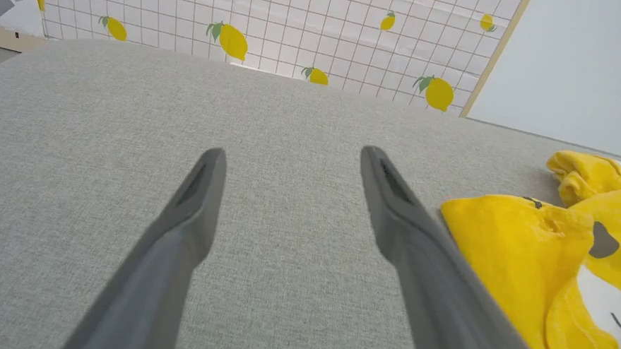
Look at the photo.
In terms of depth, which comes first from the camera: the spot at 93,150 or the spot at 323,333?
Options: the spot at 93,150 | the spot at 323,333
the spot at 323,333
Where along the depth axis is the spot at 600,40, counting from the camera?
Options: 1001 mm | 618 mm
1001 mm
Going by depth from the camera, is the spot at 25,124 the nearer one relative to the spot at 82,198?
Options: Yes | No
No
